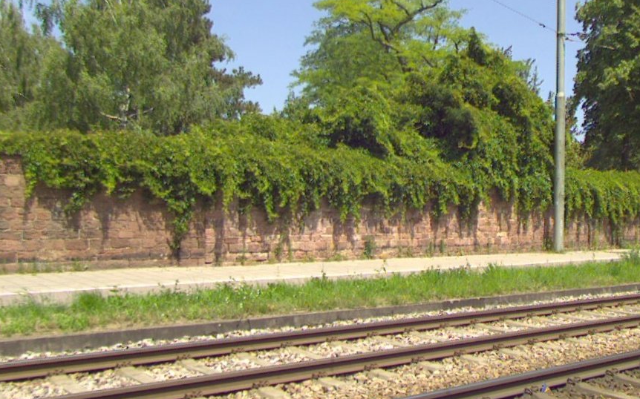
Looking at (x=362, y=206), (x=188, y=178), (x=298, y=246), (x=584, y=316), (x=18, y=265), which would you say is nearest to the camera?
(x=584, y=316)

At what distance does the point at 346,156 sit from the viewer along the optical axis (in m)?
17.8

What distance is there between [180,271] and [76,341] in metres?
6.10

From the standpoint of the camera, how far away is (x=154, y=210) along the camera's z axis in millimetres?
14797

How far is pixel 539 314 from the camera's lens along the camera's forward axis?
11094mm

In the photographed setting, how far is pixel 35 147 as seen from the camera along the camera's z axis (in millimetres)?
13371

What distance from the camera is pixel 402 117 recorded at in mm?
22139

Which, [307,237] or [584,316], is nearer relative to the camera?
[584,316]

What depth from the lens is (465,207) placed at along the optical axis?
20.5 m

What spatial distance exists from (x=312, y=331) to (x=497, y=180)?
13.6 meters

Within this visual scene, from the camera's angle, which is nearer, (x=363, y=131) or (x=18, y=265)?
(x=18, y=265)

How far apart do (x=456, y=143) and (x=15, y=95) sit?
95.3 feet

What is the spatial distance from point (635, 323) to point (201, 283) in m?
6.76

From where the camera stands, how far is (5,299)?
33.5 feet

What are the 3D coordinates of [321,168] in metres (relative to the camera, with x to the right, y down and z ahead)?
(0.04, -0.68, 17.07)

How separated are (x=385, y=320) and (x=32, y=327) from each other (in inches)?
182

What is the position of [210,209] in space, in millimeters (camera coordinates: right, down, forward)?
(-2229, 208, 15354)

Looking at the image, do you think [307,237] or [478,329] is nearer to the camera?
[478,329]

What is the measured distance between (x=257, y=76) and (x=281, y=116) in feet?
122

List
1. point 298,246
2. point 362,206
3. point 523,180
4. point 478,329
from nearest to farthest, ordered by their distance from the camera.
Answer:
point 478,329 < point 298,246 < point 362,206 < point 523,180

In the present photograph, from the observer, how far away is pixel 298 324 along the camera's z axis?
9.58 metres

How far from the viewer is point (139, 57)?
95.6ft

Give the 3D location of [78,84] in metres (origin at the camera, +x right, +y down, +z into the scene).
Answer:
(-9.07, -4.16, 28.54)
